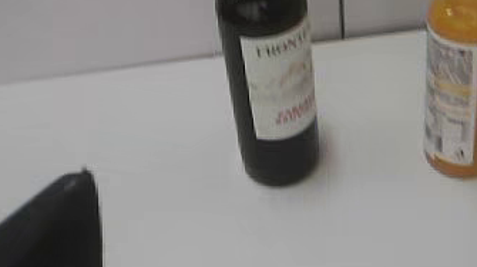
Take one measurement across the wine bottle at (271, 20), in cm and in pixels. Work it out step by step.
Physical size ~ 5.5 cm
Opposite edges: (220, 28), (306, 15)
Size in the image = sqrt((306 - 220)**2 + (28 - 15)**2) = 87 px
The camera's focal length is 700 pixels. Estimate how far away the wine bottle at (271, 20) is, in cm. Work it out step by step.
Distance from the camera = focal length * physical size / size in the image = 700 * 5.5 / 87 = 44.3 cm
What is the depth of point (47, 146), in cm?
55.9
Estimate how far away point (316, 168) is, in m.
0.526
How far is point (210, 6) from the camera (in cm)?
62.5
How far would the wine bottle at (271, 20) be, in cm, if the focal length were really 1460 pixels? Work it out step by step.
Distance from the camera = focal length * physical size / size in the image = 1460 * 5.5 / 87 = 92.3 cm
